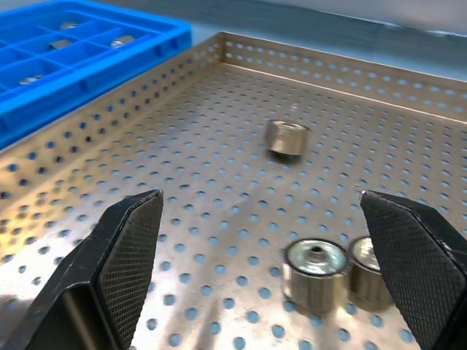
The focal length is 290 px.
Operator: Ignore everything else; how wide is the small shiny metal roller located at (x=315, y=265) (inches)? Use a full sentence.
Robot: The span of the small shiny metal roller located at (x=315, y=265) from edge to edge is 1.3 inches.
